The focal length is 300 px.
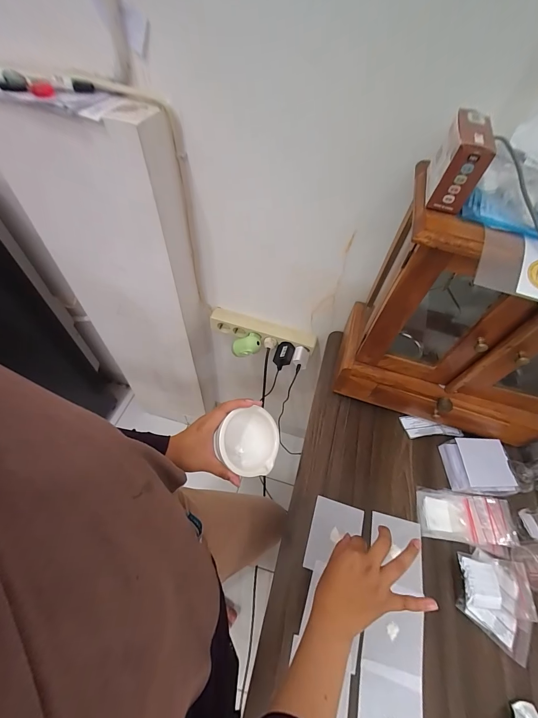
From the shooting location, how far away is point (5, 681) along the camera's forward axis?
12.0 centimetres

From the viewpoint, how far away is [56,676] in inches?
5.23

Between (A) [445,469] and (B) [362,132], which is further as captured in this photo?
(A) [445,469]

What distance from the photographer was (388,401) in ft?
1.99

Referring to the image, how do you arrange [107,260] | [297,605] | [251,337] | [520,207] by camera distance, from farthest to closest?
1. [251,337]
2. [107,260]
3. [297,605]
4. [520,207]

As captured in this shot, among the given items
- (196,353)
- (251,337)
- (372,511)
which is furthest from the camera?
(196,353)

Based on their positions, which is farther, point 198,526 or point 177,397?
point 177,397

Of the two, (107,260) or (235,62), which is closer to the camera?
(235,62)

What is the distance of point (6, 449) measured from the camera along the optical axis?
173 millimetres

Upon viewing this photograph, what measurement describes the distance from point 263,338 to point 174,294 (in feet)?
0.82

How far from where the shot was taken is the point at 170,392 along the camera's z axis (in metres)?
1.16

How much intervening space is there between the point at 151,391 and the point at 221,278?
0.62 m

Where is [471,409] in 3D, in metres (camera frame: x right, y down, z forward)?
(0.364, 0.091, 0.539)

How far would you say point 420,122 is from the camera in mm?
390

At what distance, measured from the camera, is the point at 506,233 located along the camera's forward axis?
0.32m

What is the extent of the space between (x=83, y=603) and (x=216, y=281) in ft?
2.30

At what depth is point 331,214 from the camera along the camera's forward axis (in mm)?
546

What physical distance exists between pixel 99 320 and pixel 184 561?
0.79m

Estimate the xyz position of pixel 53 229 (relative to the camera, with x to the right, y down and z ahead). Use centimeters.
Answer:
(-44.2, -26.6, 61.5)

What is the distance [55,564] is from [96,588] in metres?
0.03

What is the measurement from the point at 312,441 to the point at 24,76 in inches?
29.46

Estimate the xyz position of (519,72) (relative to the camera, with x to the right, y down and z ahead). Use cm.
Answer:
(29.0, -33.1, 34.7)

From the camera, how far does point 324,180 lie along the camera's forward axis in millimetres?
445
